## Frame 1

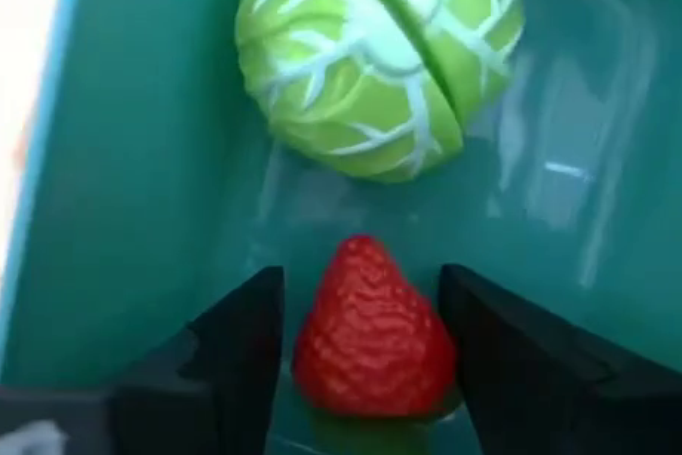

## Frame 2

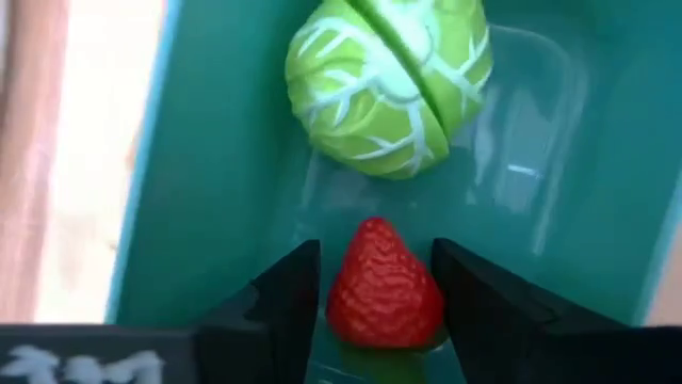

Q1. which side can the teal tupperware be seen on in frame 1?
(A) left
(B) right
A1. (B)

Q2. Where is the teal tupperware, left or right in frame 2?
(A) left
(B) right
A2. (B)

